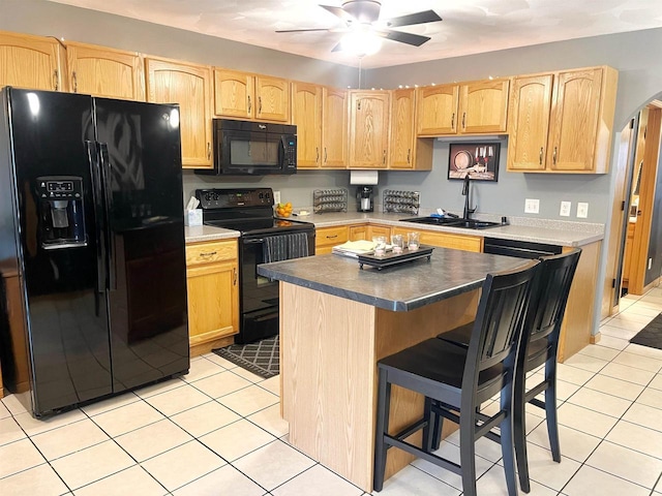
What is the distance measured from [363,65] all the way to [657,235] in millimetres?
3865

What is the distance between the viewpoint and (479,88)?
4145 millimetres

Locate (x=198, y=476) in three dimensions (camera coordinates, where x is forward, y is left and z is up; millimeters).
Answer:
(2229, 602, -1038)

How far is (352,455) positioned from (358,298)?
0.80m

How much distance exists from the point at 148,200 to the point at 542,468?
252 centimetres

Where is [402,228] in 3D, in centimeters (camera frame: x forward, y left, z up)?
(444, -65, 17)

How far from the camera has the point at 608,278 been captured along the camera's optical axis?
167 inches

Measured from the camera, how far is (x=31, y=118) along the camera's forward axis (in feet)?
8.02

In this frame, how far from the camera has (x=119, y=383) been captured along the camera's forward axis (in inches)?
115

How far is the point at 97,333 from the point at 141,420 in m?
0.55

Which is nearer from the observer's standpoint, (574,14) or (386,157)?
(574,14)

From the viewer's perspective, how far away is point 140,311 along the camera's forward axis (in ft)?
9.66

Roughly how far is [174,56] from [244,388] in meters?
2.60

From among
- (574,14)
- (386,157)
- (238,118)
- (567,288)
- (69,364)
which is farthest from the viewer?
(386,157)

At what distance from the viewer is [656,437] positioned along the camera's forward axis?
2619 mm

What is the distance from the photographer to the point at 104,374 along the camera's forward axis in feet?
9.34

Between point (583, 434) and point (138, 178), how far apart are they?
284cm

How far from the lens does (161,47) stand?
3785 mm

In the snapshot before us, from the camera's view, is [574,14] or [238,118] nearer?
[574,14]

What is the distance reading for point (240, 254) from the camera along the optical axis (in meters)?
3.67

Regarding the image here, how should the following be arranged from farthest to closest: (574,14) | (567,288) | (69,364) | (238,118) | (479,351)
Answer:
1. (238,118)
2. (574,14)
3. (69,364)
4. (567,288)
5. (479,351)

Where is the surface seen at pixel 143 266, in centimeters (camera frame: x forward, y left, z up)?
(292, 111, -11)

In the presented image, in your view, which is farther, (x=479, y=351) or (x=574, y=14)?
(x=574, y=14)
